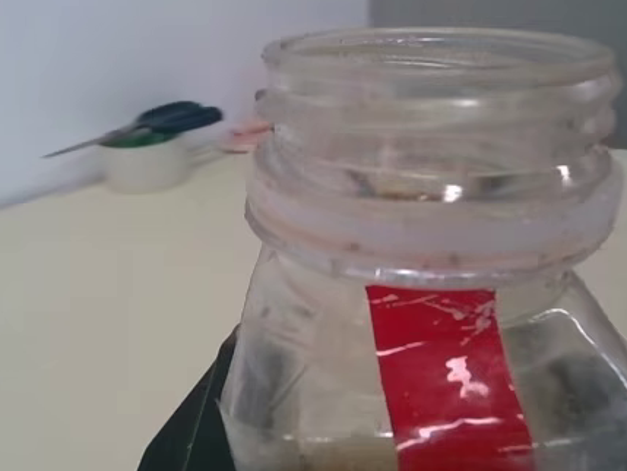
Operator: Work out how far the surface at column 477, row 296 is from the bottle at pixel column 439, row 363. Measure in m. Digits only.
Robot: 0.010
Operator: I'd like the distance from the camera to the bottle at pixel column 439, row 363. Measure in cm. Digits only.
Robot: 5.9
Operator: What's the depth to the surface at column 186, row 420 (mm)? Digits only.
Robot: 69
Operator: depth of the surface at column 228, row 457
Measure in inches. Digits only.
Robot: 2.4
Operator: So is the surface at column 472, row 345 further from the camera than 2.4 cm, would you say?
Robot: yep
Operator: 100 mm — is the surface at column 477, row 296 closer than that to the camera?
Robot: yep
